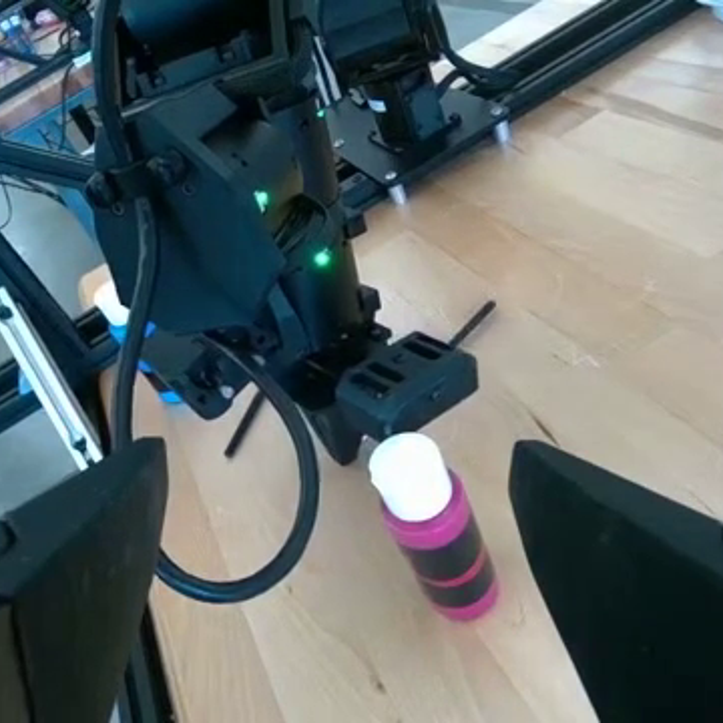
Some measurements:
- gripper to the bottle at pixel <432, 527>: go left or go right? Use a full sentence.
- With respect to the fingers, the bottle at pixel <432, 527> is located on the right.
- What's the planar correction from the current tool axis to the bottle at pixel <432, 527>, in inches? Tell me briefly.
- Move 1.8 in right and 3.6 in down.
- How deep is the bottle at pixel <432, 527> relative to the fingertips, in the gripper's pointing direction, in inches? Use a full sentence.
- Along where the gripper points, the separation between its tips and the bottle at pixel <432, 527> is 4.4 in.
